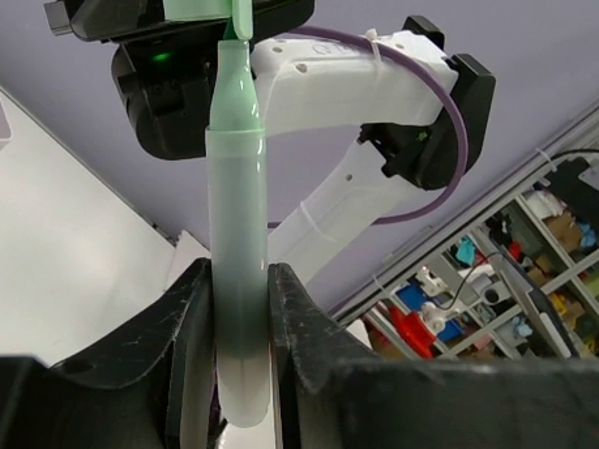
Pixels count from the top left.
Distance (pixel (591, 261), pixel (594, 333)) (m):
0.612
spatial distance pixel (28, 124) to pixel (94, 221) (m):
0.168
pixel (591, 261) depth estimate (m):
4.068
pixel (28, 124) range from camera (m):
0.666
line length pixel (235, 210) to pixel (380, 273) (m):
0.792
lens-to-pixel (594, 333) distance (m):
4.228
